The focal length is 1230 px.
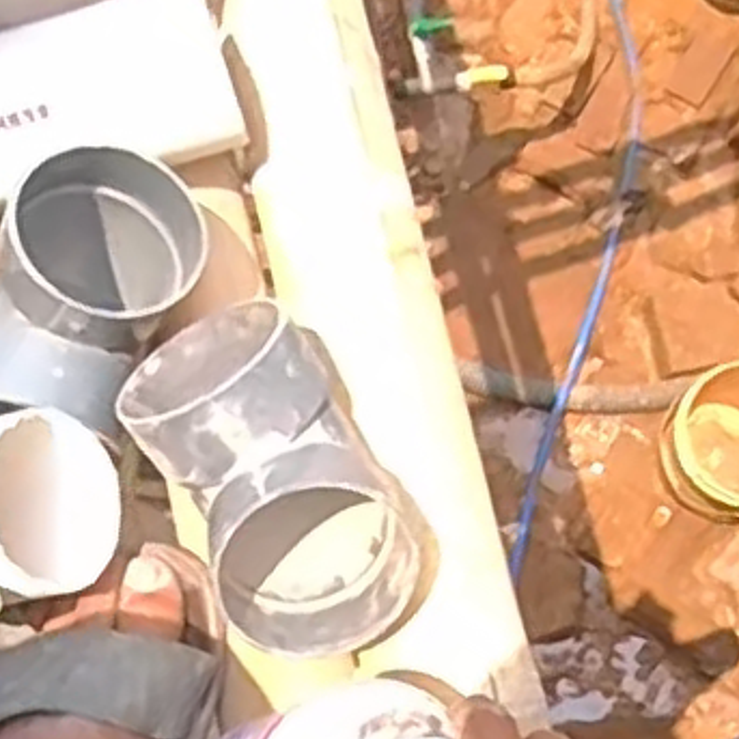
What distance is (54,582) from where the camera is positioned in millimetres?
503

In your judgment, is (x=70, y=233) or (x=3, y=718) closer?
(x=3, y=718)

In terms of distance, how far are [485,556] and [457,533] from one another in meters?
0.017

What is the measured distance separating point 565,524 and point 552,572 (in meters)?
0.118

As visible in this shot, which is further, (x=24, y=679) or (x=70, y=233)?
(x=70, y=233)

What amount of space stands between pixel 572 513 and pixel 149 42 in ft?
8.126

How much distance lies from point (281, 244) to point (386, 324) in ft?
0.216

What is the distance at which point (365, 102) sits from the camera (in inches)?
24.11

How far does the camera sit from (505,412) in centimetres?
296.5

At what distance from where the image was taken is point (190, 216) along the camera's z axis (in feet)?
1.825

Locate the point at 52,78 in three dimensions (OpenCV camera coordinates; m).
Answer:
(-0.137, -0.126, 0.556)

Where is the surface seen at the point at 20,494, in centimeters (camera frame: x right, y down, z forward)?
(-13.8, 5.0, 49.7)

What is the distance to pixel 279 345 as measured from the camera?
19.69 inches

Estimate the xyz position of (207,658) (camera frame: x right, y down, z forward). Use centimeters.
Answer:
(-7.0, 12.5, 53.4)

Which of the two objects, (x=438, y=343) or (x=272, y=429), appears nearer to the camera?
(x=272, y=429)

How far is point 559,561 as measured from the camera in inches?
114.90

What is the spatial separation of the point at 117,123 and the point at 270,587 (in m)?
0.215

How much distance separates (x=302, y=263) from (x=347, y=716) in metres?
0.228

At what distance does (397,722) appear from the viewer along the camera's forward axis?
0.466 metres

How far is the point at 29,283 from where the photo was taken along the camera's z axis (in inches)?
20.64

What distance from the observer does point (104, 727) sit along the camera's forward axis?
0.506 m
